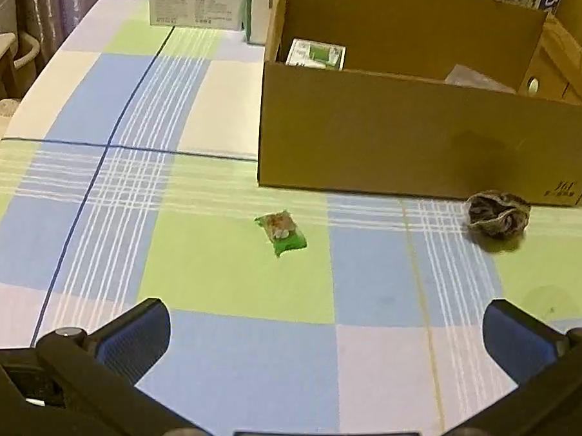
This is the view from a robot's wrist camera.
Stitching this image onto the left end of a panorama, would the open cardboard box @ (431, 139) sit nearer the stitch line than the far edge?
Yes
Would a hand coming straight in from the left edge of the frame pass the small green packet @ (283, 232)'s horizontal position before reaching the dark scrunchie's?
Yes
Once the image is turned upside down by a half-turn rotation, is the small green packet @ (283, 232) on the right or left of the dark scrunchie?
Right
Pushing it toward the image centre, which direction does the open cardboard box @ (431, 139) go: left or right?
Left
